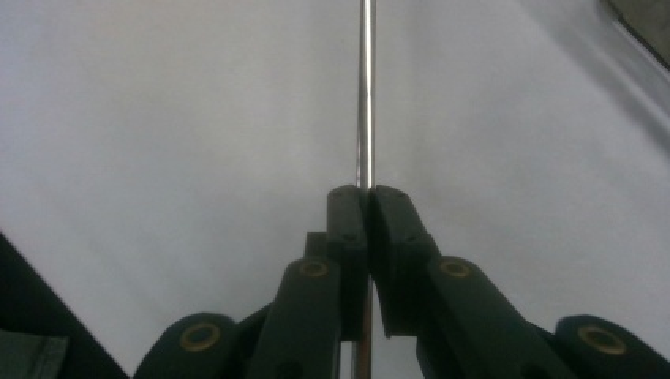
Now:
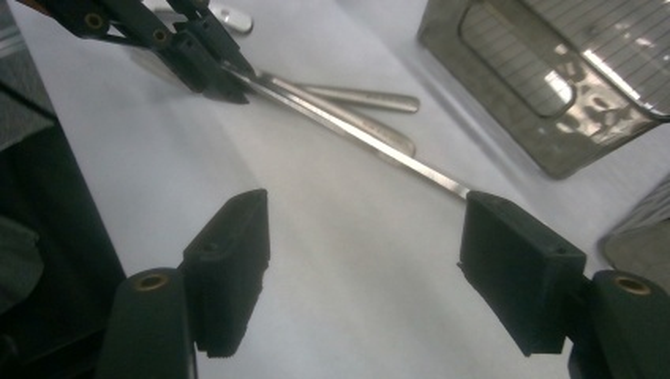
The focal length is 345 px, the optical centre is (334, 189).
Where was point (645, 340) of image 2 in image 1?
on the gripper
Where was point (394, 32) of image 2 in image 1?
out of view
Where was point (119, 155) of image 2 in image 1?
out of view
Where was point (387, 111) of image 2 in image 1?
out of view
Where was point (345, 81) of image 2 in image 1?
out of view
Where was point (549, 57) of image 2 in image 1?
out of view
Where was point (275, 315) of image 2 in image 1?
[136, 155]
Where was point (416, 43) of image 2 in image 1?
out of view
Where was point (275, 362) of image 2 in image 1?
[147, 212]
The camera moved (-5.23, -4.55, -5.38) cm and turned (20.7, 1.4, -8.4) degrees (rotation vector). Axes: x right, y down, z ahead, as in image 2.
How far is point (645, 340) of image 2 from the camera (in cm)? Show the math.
Same point in image 1: it moves with the camera, so can't triangulate
Depth by eye ≈ 5.2 cm
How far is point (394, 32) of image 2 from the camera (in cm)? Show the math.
Same point in image 1: out of view, so can't triangulate
Depth by eye ≈ 26.7 cm
